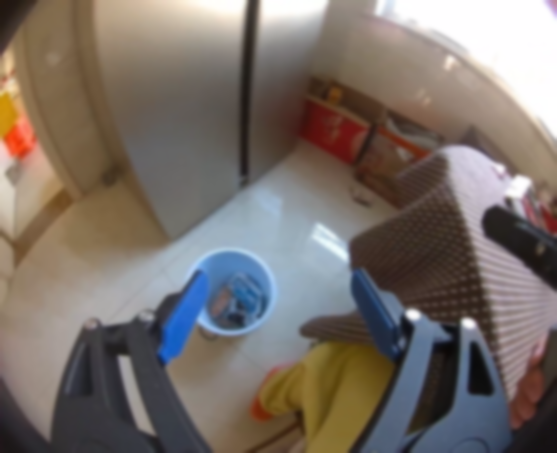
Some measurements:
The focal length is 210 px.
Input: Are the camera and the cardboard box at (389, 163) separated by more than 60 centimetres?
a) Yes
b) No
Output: a
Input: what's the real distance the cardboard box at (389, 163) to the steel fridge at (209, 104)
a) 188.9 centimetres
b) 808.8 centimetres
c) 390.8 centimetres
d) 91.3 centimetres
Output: d
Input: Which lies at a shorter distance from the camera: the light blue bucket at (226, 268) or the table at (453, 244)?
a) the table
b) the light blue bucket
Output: a
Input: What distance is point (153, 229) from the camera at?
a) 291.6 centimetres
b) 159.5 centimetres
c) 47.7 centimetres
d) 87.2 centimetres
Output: d
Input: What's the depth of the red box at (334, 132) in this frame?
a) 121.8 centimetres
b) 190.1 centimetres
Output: a
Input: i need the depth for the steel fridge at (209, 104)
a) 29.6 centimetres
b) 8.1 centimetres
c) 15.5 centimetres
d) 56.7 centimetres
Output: d
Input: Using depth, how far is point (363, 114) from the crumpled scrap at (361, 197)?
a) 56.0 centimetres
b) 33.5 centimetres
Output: a
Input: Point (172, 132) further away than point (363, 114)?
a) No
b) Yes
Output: a
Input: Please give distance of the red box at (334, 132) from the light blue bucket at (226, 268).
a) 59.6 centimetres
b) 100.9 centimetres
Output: b
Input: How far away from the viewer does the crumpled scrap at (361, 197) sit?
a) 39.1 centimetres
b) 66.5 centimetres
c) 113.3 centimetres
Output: c
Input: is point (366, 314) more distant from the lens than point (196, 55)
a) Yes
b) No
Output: b
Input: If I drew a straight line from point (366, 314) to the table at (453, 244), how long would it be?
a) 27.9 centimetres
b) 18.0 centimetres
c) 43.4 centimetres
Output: b
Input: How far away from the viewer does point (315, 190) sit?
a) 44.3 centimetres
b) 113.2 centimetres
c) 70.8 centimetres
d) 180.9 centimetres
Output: b
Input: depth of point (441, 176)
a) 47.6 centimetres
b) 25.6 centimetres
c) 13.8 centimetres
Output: b
